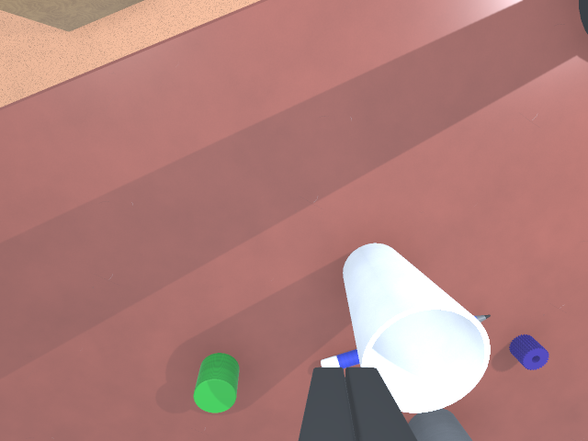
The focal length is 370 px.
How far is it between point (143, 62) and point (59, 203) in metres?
0.118

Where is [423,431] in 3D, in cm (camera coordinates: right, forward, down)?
(11.6, 33.3, 18.9)

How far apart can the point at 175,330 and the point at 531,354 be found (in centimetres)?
30.0

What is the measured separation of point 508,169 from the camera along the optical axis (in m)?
0.280

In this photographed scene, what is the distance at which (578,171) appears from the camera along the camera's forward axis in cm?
28.4

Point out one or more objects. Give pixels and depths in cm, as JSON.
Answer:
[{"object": "gear", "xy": [528, 352], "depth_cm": 31.3}, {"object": "cylinder", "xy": [217, 383], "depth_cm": 28.7}, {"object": "cup", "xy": [417, 343], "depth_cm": 24.9}]

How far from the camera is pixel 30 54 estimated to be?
1060 millimetres

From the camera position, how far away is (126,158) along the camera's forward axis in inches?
10.23

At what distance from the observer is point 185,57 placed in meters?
0.242

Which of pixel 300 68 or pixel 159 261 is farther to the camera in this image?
pixel 159 261

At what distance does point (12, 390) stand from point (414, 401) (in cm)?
32.7

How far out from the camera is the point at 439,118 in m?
0.265

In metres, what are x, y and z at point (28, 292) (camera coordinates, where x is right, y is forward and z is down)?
(-0.205, 0.288, 0.056)

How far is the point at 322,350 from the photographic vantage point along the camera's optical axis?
1.056 ft

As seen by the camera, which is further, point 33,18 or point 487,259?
point 33,18

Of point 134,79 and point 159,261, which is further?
point 159,261

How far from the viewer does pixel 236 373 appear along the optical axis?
30.7 cm

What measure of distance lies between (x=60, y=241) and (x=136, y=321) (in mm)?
85
